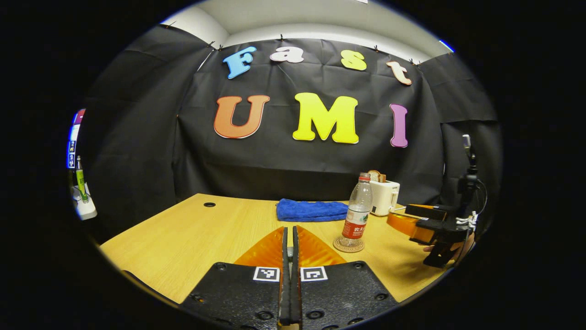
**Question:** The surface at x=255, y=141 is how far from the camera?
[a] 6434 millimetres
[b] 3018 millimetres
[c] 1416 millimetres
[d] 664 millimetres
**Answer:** [d] 664 millimetres

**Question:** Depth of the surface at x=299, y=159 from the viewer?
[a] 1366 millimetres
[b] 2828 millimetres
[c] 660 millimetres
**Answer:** [c] 660 millimetres

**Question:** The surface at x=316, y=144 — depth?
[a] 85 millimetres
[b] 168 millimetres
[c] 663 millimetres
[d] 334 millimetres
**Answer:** [c] 663 millimetres

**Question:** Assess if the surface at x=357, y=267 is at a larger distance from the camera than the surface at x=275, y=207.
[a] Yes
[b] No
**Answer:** [b] No

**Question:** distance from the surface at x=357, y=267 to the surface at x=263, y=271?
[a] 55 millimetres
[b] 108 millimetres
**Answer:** [a] 55 millimetres

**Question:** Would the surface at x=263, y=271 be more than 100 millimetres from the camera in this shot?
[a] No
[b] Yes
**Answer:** [a] No

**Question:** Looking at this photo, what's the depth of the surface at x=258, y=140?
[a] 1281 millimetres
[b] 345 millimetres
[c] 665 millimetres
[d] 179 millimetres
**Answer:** [c] 665 millimetres

